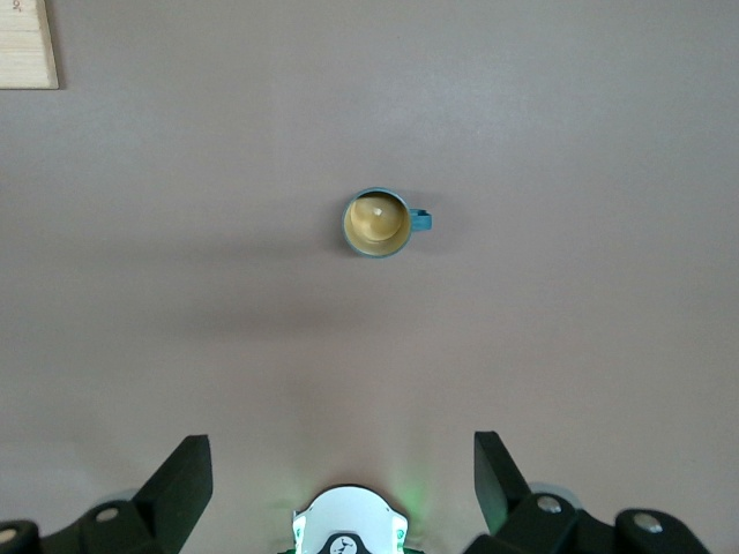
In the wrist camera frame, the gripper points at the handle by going up.
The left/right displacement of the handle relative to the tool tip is 0.08 m right.
